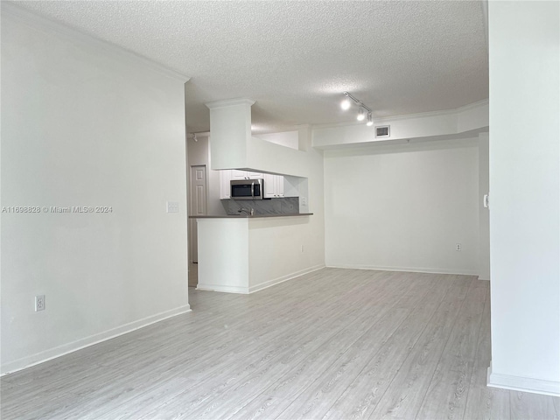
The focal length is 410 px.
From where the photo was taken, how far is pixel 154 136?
13.6 feet

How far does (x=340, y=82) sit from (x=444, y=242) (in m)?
3.55

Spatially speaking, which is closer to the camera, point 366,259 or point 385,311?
point 385,311

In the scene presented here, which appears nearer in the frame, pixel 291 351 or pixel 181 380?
pixel 181 380

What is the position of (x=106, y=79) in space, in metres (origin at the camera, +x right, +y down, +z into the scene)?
(-1.54, -1.16, 3.64)

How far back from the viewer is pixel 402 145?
722cm

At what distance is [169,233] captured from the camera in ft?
14.2

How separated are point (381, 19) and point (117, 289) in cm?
321

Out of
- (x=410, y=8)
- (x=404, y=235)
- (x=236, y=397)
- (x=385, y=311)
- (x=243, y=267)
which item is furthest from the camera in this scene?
(x=404, y=235)

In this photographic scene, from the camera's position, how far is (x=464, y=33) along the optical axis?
139 inches

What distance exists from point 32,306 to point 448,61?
4.38 meters

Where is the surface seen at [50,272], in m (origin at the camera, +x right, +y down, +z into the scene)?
(-1.76, 0.48, 3.13)

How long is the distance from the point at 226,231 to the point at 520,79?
402cm

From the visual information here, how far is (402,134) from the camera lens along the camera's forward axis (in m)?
6.71

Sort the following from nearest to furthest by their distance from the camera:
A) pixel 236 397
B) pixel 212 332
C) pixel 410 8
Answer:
pixel 236 397, pixel 410 8, pixel 212 332

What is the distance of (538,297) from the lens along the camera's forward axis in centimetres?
244

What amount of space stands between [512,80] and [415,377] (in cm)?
198

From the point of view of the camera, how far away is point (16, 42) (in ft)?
9.68

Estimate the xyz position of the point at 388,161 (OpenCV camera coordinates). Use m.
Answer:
(1.94, -0.87, 7.35)

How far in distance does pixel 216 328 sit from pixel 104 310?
1.01 m

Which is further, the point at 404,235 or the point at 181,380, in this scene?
the point at 404,235

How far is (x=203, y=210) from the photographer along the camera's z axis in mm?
8383

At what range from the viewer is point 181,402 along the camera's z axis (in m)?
2.38
